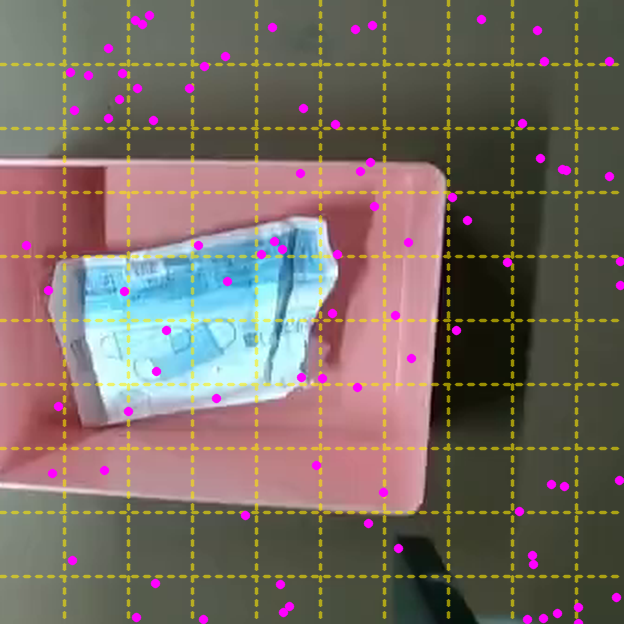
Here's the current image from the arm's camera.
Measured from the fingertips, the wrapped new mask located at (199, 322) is 41.5 cm away.
